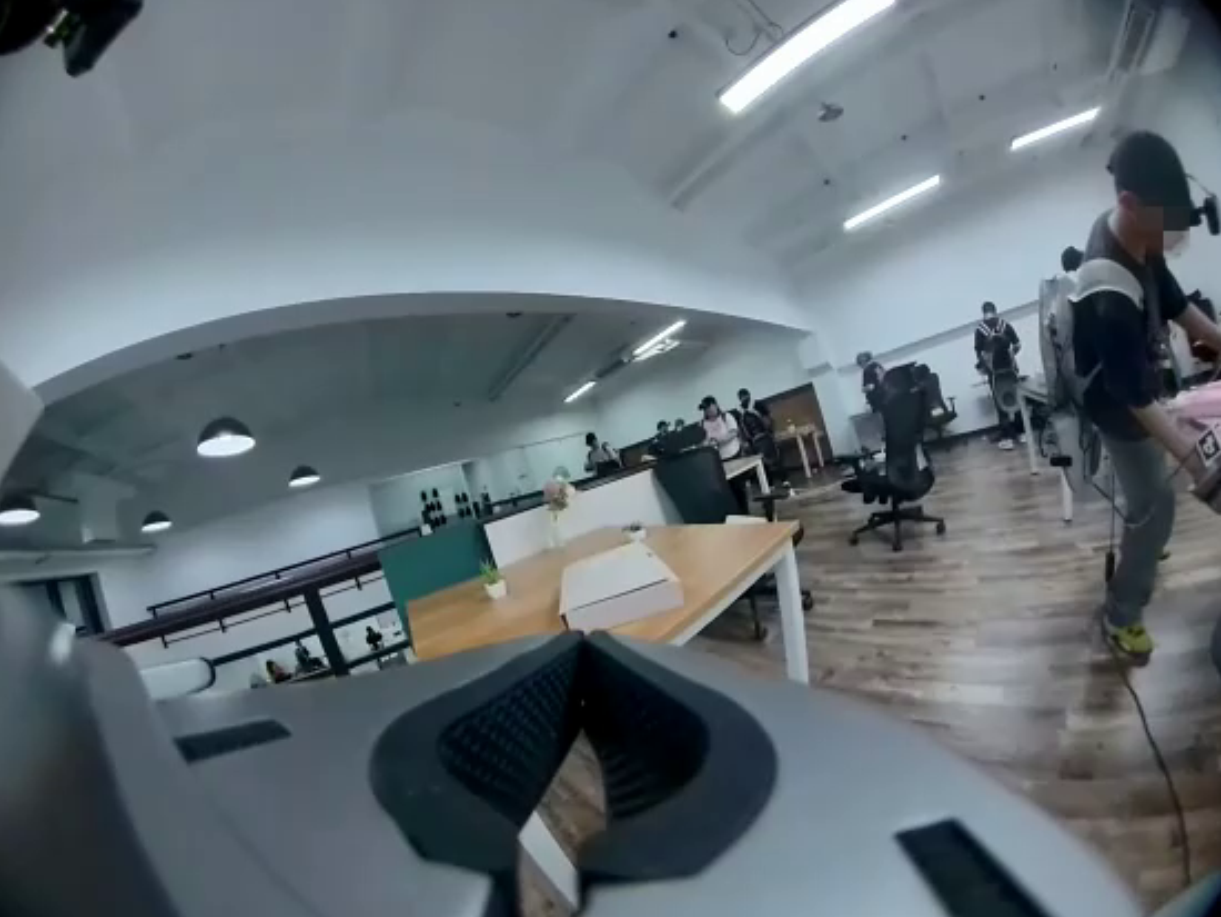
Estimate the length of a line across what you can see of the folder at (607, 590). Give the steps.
True size ≈ 23.7 cm
Opposite edges: (560, 606), (669, 570)
Size in the image = √((669 - 560)² + (606 - 570)²) = 115 px
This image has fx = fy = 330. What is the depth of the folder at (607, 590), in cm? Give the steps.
Distance from the camera = focal length × true size / size in the image = 330 × 23.7 / 115 = 68.0 cm
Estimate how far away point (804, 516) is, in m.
3.08
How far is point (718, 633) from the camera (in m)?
1.69
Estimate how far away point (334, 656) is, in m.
1.05
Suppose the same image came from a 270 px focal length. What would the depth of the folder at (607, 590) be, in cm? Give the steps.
Distance from the camera = focal length × true size / size in the image = 270 × 23.7 / 115 = 55.6 cm
